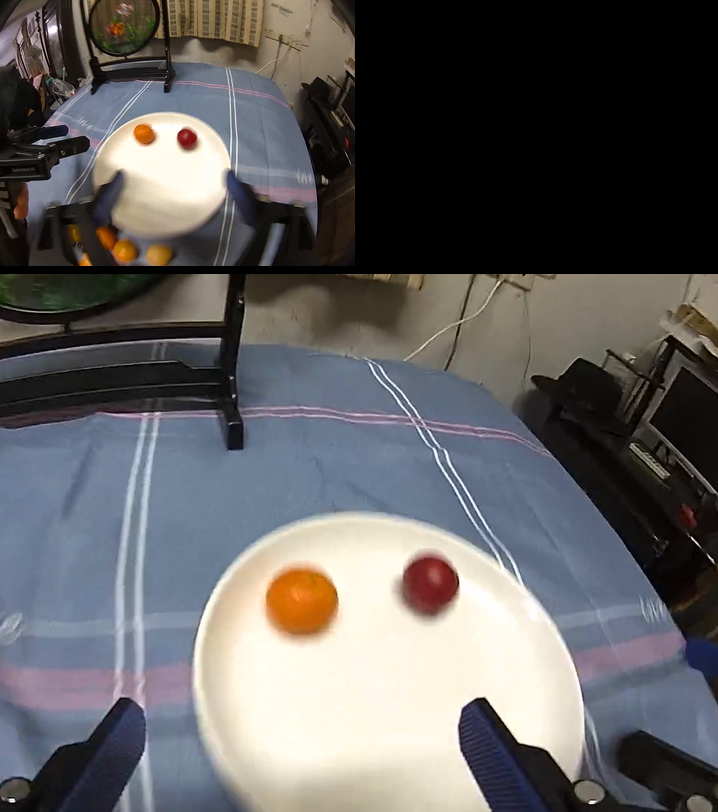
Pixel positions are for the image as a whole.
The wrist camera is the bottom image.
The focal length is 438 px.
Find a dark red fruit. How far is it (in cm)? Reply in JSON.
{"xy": [430, 583], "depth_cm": 28.1}
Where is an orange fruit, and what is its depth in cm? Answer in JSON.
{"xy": [302, 601], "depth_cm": 25.8}
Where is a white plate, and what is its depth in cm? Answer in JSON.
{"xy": [372, 757], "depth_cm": 23.5}
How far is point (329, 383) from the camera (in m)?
0.524
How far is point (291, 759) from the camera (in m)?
0.225
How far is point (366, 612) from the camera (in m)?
0.301
